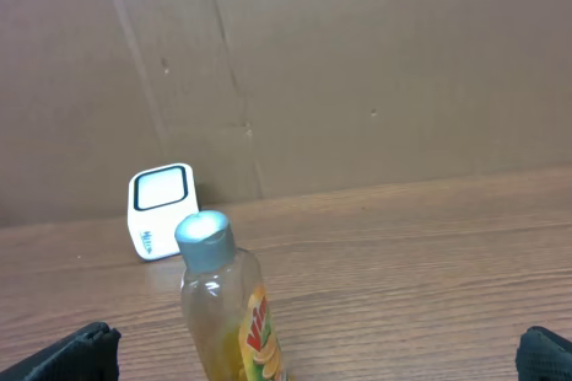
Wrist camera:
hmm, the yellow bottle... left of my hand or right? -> left
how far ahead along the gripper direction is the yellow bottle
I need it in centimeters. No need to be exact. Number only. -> 11
